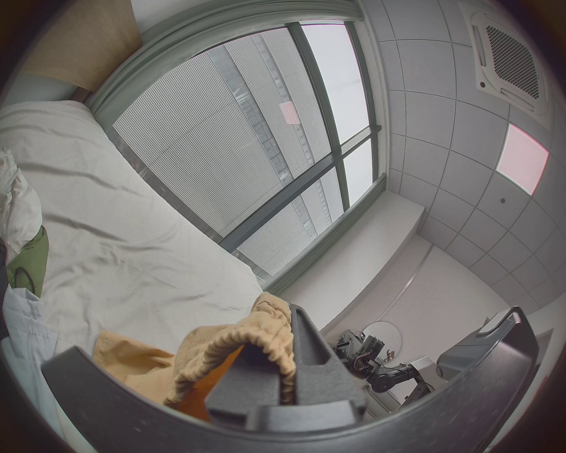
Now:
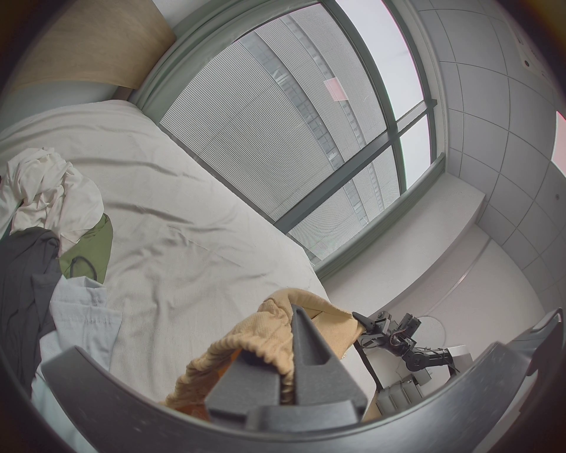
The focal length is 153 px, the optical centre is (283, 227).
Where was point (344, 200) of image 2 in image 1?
[291, 217]
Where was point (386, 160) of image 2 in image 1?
[331, 179]
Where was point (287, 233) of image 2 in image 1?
[235, 249]
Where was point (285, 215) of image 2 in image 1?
[233, 231]
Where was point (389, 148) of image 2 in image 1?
[333, 168]
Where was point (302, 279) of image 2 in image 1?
[247, 298]
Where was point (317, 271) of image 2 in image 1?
[266, 287]
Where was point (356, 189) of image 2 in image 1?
[305, 207]
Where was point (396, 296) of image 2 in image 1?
[348, 306]
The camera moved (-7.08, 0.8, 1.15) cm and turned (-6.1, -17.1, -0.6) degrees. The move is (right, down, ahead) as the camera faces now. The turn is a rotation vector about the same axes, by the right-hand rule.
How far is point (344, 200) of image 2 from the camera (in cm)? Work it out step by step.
Match in image 1: (291, 217)
Lens distortion: small
Without the rotation = (291, 217) rotated by (6.1, 17.1, 0.6) degrees = (340, 200)
Parallax in x = 340 - 344 = -4 px, too small to triangulate
Estimated depth ≈ 156.8 cm
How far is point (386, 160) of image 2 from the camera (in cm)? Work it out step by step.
Match in image 1: (331, 179)
Lens distortion: too large to triangulate
Estimated depth ≈ 144.2 cm
